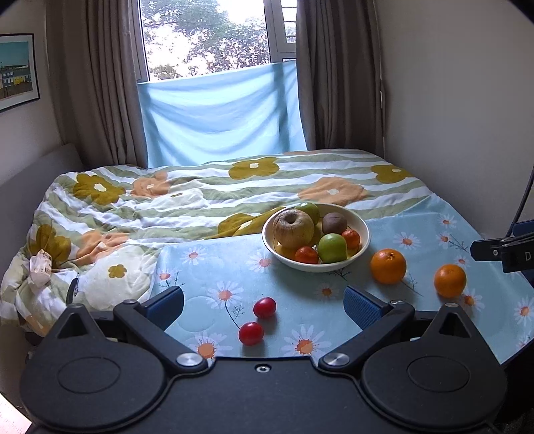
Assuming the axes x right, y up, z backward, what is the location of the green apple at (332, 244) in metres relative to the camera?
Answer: [0.111, -0.021, -0.386]
